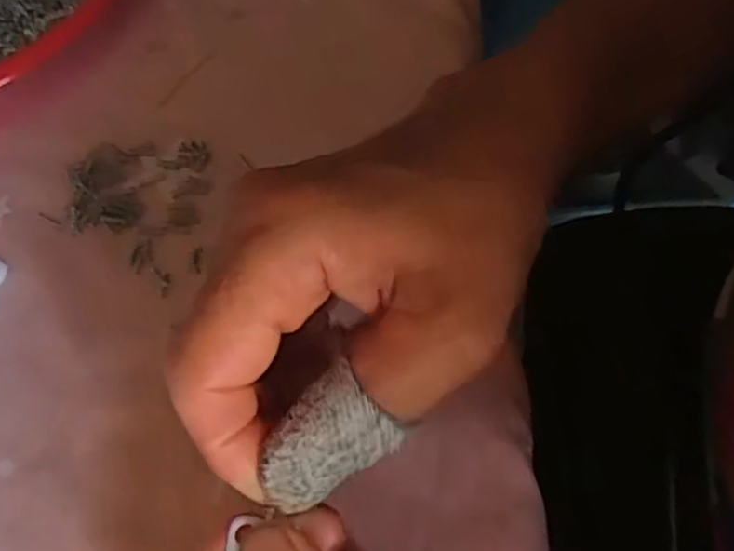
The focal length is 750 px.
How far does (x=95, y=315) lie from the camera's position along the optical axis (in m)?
0.285

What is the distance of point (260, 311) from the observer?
0.585 feet

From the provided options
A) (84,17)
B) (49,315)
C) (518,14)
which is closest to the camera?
(49,315)

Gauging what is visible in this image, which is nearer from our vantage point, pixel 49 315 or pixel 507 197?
pixel 507 197

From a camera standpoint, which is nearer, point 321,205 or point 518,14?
point 321,205

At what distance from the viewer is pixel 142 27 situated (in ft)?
1.197

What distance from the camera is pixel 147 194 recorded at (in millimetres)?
316

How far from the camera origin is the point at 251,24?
1.249 feet

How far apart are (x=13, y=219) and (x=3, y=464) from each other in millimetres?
108

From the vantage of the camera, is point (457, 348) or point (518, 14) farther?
point (518, 14)

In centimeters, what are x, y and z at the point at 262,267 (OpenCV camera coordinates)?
(-2.5, -0.2, 17.4)

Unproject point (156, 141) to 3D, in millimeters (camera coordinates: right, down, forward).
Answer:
(-96, -61, 332)

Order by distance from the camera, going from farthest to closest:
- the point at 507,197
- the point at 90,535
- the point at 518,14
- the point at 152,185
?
the point at 518,14 → the point at 152,185 → the point at 90,535 → the point at 507,197

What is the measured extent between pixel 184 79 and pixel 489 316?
0.746 feet

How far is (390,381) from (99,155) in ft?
0.662

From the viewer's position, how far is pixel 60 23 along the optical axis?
1.152 ft

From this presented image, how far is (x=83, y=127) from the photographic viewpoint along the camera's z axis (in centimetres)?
33.5

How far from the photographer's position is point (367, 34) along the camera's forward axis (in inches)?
14.76

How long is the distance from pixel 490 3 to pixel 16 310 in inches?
17.02

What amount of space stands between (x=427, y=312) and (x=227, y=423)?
2.21 inches

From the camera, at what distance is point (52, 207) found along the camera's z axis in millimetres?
312

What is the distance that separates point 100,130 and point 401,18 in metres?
0.161

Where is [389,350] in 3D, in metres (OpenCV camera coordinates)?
(0.005, 0.018, 0.187)
